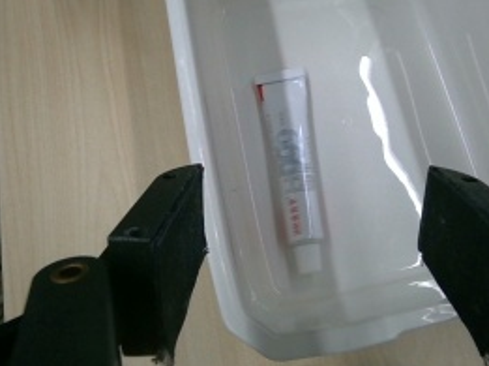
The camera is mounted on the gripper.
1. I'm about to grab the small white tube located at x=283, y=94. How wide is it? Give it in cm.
About 2.6 cm
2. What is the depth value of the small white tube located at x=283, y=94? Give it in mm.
About 288 mm
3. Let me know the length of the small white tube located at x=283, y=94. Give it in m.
About 0.138 m
